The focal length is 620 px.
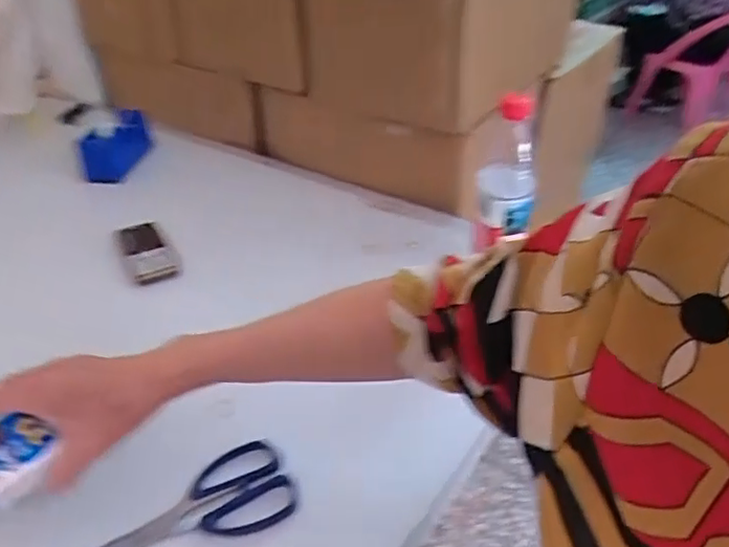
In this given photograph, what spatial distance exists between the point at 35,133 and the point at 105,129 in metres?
0.257

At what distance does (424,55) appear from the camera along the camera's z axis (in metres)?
0.932

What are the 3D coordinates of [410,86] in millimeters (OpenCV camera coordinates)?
(71, -293, 971)

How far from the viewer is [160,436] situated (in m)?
0.604

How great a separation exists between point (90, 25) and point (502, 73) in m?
0.800

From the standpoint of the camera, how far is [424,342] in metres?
0.431

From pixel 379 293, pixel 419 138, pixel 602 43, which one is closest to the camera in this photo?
pixel 379 293

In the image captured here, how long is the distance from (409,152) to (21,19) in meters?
0.788

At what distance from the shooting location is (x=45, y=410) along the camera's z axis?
433 mm

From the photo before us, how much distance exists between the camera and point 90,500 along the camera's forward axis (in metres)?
0.616

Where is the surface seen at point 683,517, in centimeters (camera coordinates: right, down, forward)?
(10.8, 8.2, 21.1)

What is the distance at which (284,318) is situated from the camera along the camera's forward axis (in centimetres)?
45.8

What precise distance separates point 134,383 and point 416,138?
745 millimetres

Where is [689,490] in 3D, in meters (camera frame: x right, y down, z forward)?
(0.109, 0.073, 0.210)

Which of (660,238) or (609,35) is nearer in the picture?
(660,238)

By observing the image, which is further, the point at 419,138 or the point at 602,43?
the point at 602,43

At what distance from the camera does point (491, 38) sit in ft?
3.684

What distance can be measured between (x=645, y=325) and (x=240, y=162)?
3.193ft

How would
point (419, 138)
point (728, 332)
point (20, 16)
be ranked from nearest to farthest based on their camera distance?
1. point (728, 332)
2. point (419, 138)
3. point (20, 16)

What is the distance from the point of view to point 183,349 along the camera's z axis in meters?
0.451

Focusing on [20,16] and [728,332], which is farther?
[20,16]

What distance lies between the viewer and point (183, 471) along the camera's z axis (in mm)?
619

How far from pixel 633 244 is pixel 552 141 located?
1292 mm
